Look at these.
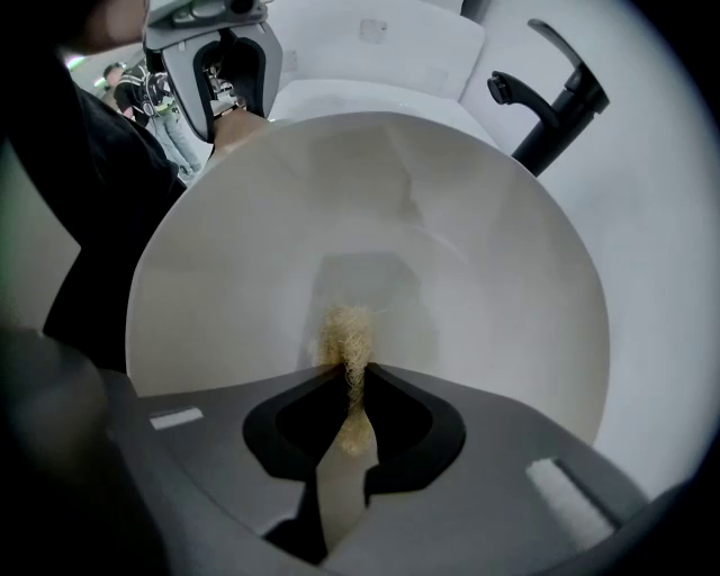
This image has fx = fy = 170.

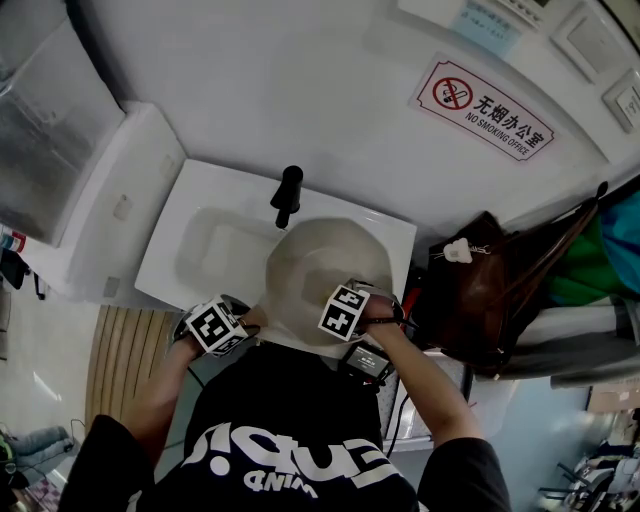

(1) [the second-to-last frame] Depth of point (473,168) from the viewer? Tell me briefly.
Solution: Somewhere near 12.0 cm.
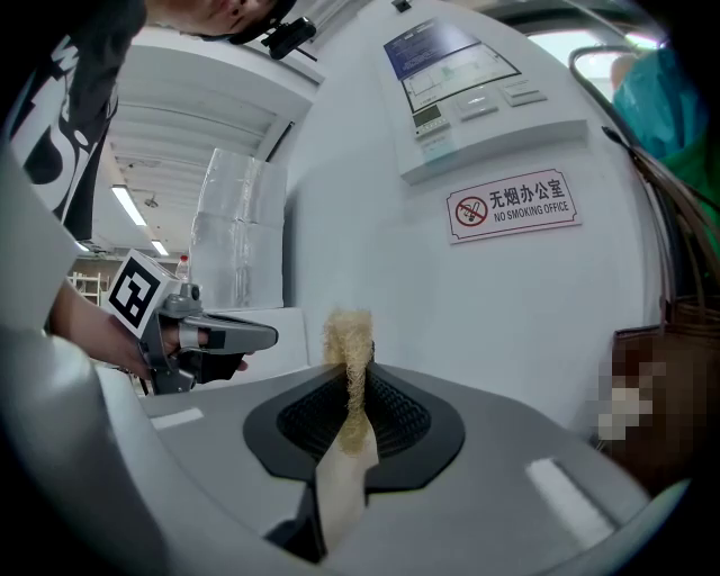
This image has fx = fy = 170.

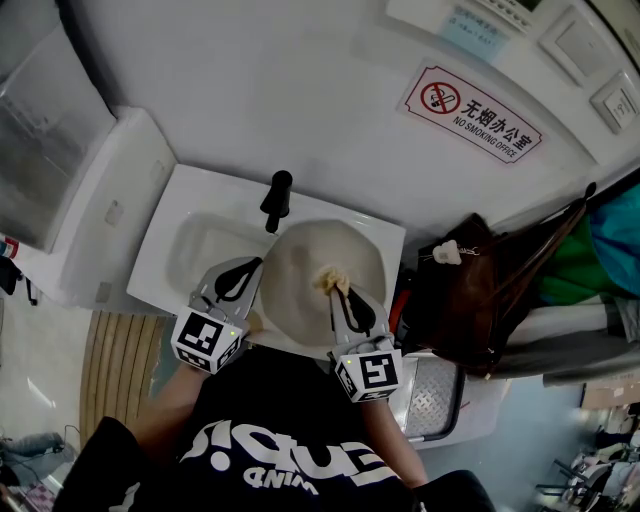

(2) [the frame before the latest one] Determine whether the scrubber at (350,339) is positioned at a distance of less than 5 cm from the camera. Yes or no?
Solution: No.
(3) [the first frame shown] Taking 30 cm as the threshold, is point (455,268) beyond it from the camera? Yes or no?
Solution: No.
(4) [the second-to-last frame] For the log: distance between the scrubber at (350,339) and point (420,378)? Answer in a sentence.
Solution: It's about 4.7 cm.
